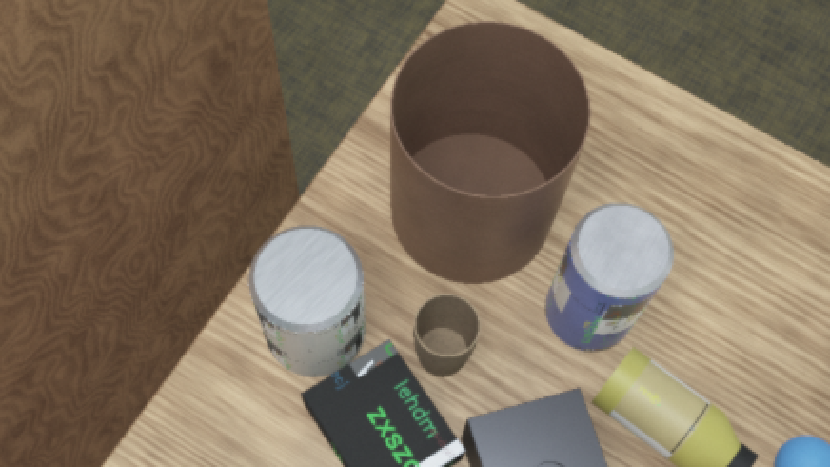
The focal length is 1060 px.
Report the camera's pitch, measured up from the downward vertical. ~24 deg.
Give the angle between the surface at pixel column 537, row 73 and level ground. ~90 deg.
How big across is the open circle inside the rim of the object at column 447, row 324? ~43 mm.
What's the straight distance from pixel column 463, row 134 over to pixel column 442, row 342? ~172 mm.
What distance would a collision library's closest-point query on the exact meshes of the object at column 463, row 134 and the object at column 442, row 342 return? ~33 mm.
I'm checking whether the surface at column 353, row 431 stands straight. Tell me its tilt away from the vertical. ~90 deg.
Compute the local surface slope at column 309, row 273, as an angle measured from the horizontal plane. ~0 deg.
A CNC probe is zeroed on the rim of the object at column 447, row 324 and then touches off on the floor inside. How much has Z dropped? ~58 mm.
